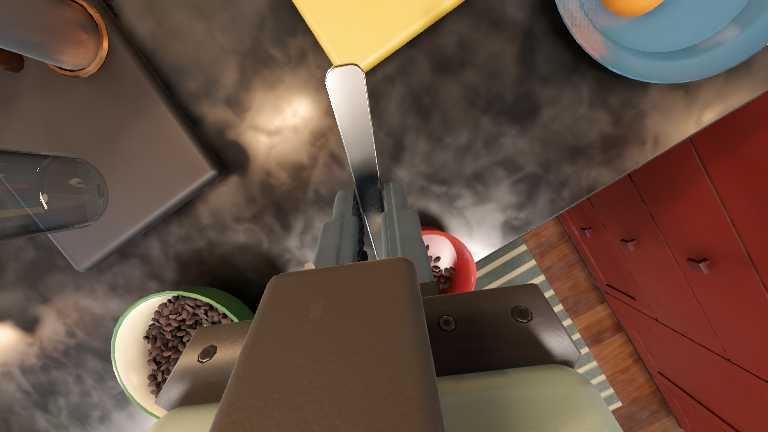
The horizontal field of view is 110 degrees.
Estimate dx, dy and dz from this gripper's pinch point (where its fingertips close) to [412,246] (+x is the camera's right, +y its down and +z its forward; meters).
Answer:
(0.017, 0.017, -0.054)

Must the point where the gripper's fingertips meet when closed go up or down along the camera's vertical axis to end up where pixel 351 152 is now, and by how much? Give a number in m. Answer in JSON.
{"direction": "up", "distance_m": 0.025}

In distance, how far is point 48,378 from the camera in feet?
1.119

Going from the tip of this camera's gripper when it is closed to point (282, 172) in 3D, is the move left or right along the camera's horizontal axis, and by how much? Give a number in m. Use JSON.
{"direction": "left", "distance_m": 0.102}

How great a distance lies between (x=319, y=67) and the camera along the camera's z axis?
0.273 meters

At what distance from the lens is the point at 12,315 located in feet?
1.082

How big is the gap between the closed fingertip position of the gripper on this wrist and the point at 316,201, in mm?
152

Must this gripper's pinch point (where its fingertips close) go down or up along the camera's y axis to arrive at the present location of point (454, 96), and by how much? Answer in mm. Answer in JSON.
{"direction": "up", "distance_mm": 114}

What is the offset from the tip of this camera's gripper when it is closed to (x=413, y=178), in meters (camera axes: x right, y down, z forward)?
(0.037, -0.034, 0.128)

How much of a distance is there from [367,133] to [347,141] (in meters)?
0.010

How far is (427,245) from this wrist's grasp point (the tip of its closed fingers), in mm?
144

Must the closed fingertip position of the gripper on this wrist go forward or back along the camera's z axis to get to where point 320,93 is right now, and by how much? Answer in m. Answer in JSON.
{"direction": "forward", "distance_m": 0.119}

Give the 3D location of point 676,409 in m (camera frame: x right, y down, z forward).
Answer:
(1.242, 0.821, 1.155)

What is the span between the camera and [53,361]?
0.337m

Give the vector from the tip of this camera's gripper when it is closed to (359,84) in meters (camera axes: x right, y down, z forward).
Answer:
(-0.004, -0.050, -0.042)

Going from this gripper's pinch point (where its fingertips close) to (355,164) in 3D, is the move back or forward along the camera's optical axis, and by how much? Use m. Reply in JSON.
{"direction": "back", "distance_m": 0.021}

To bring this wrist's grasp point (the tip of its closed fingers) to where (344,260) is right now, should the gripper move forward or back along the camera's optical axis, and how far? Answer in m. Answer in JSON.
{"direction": "back", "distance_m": 0.054}

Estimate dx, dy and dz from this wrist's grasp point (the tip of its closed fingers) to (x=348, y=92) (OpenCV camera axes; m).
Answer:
(-0.009, -0.048, -0.041)

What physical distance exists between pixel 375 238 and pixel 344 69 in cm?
9.2
